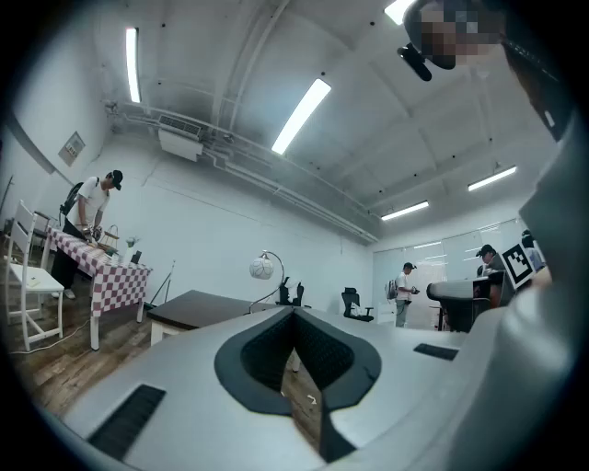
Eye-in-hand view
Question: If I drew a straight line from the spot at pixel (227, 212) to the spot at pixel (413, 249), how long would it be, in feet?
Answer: roughly 15.9ft

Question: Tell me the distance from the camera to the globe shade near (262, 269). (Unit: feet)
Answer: roughly 2.2ft

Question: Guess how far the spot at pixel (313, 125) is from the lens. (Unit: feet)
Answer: roughly 7.1ft

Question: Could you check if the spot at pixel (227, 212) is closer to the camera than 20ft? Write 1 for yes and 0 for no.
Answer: 1

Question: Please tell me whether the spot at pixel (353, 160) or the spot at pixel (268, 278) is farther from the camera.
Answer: the spot at pixel (353, 160)

